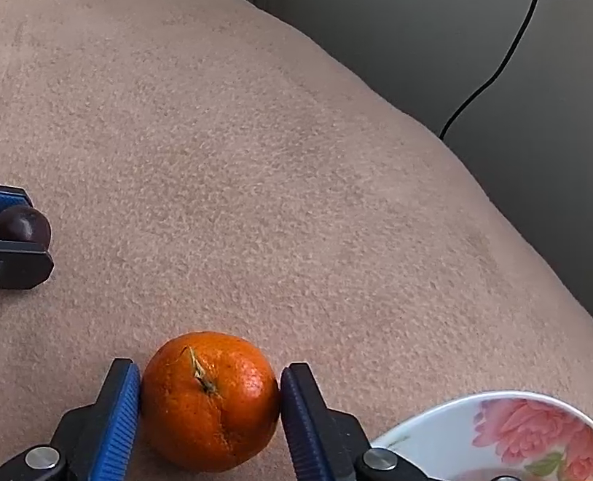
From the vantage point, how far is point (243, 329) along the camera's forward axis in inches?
6.04

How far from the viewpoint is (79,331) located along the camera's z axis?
0.449 ft

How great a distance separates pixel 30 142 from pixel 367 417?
181mm

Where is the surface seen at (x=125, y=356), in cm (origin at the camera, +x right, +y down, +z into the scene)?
(-5.5, 3.8, 13.7)

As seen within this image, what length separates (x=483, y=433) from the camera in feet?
0.42

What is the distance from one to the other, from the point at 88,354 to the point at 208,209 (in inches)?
2.89

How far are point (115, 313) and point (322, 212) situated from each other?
0.09 metres

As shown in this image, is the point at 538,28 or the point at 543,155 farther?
the point at 543,155

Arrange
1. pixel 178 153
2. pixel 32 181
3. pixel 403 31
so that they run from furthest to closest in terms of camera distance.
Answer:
pixel 403 31 → pixel 178 153 → pixel 32 181

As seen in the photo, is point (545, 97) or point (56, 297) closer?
point (56, 297)

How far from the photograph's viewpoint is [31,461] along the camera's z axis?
0.07 meters

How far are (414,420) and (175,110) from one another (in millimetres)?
167

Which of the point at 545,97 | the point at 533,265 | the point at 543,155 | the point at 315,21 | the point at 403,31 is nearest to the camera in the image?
the point at 533,265

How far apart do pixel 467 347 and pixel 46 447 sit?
0.511 ft

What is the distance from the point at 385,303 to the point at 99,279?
0.11 metres

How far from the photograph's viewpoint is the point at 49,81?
19.6 cm

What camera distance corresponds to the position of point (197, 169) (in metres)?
0.18

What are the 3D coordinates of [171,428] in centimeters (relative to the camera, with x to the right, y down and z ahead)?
(-3.0, 4.8, 10.4)

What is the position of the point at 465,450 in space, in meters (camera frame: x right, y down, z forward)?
(0.057, 0.065, 0.126)

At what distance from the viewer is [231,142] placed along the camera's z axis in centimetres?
19.8

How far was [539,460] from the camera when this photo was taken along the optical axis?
13.1cm

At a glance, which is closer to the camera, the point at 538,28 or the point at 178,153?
the point at 178,153

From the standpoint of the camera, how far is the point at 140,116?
19.5cm
